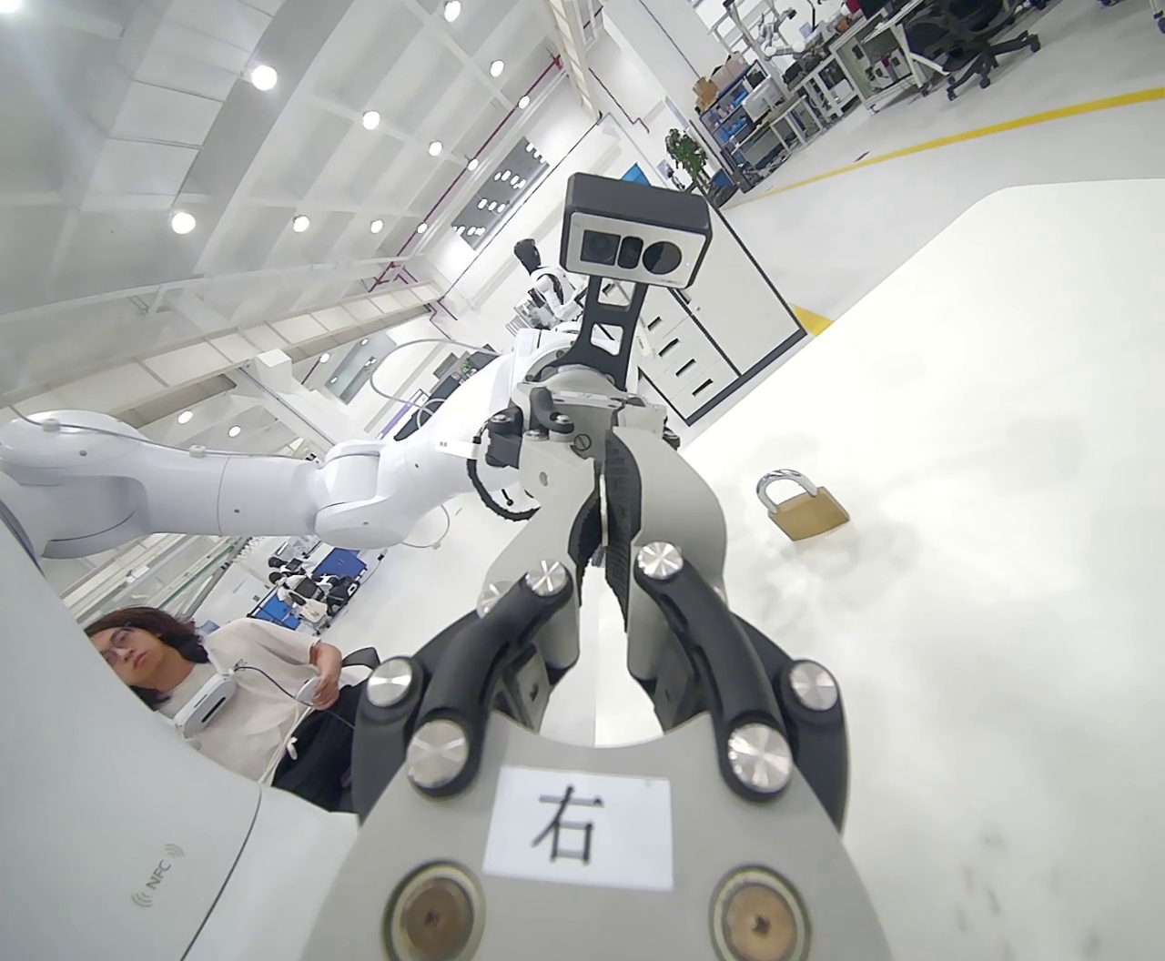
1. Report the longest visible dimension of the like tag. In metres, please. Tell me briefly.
I'd guess 0.022m.
